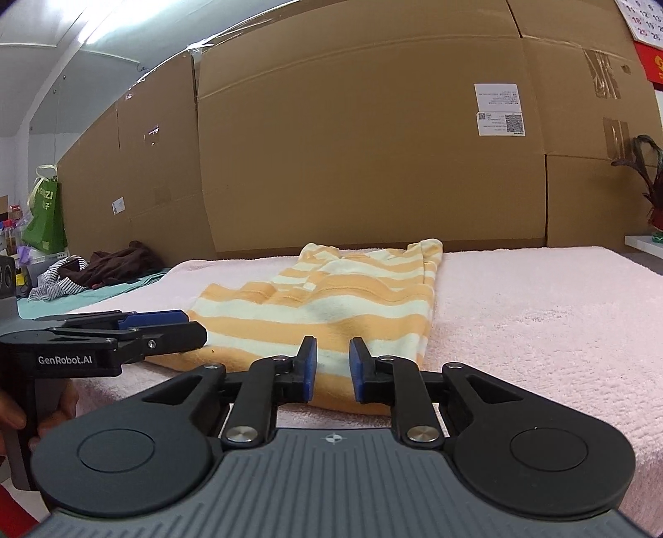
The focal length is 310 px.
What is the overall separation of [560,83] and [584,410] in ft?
1.684

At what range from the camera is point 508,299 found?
234 millimetres

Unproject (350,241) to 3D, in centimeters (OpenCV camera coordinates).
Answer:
(2.5, -5.3, 53.3)

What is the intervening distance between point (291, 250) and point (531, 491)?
563 millimetres

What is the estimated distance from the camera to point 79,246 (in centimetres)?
92.3

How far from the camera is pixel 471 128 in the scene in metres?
0.408

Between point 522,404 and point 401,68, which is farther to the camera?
point 401,68

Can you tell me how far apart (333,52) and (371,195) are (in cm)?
27.0

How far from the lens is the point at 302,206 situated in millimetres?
543

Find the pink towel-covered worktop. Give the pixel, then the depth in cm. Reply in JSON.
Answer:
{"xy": [538, 298], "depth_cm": 22.3}

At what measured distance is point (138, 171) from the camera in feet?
2.257

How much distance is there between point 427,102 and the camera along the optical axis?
1.374 ft

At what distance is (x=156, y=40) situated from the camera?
1.183m

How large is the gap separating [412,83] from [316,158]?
21.0cm

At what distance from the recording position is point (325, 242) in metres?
0.549

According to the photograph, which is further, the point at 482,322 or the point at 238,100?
the point at 238,100

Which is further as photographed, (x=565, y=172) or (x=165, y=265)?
(x=165, y=265)

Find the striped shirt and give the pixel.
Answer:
(331,306)

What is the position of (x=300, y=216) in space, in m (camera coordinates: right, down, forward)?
(-0.064, -0.101, 0.550)
